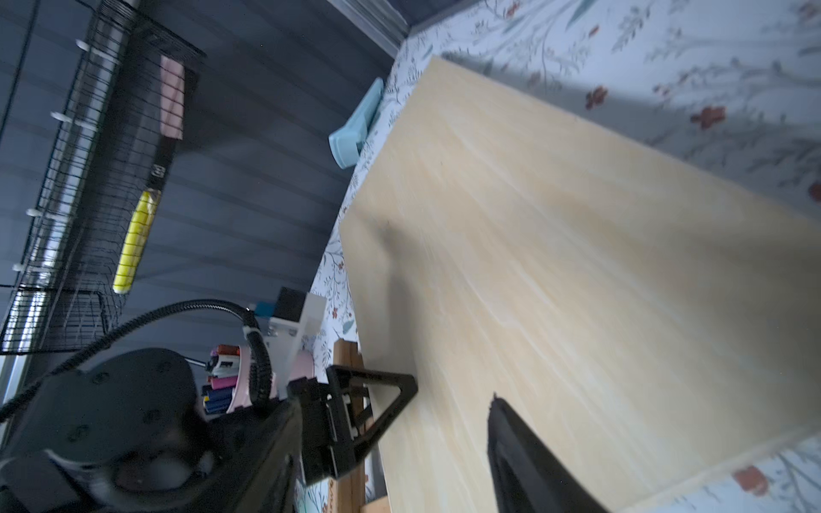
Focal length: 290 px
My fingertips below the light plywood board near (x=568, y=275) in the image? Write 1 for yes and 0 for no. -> 1.
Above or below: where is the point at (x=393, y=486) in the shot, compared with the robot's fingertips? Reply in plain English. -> The point at (x=393, y=486) appears below the robot's fingertips in the shot.
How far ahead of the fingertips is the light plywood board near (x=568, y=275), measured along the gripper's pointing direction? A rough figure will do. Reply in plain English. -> Close to 3 inches.
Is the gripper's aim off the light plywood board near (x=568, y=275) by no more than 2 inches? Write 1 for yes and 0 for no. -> 0
